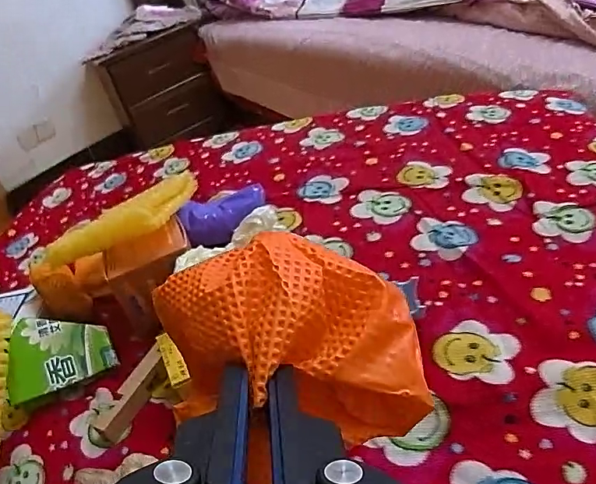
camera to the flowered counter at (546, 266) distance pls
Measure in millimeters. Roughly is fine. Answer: 225 mm
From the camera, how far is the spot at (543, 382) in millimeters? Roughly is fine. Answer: 173 mm
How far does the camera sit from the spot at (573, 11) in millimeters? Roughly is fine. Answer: 707 mm
